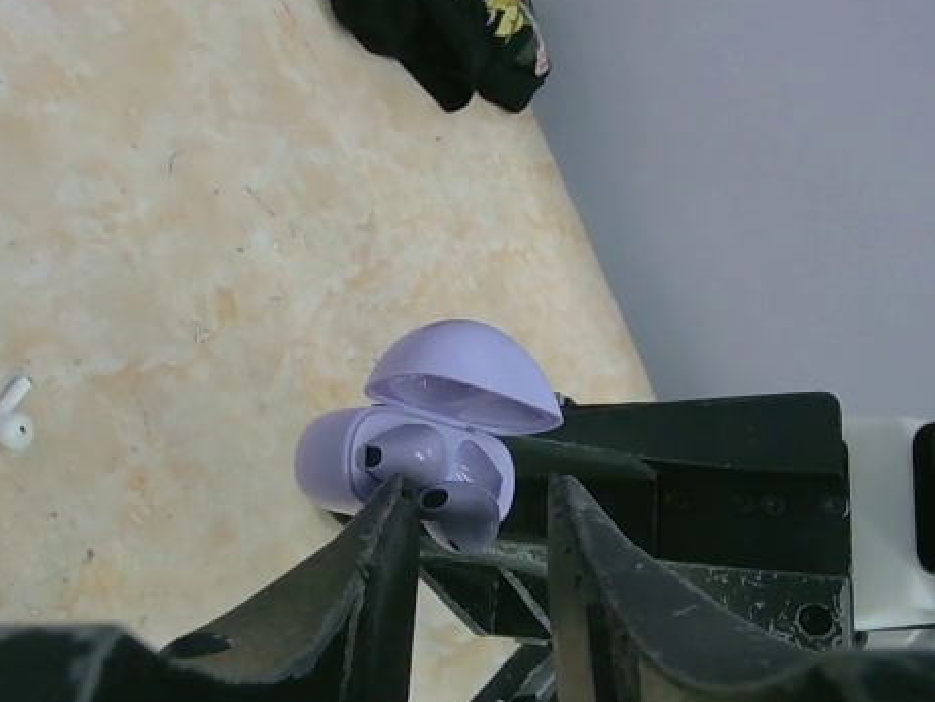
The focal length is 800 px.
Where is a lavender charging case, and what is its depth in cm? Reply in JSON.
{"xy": [457, 380], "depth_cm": 14.8}
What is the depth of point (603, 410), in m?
0.20
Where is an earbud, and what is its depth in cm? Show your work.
Position in the image: (11, 427)
Endpoints: (12, 384), (12, 449)
Span in the image = 449 - 384 = 65 px
True span ≈ 2.9 cm
Distance from the camera = focal length × true span / span in the image = 800 × 2.9 / 65 = 35.7 cm
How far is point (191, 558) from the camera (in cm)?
38.0
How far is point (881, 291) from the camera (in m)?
0.69
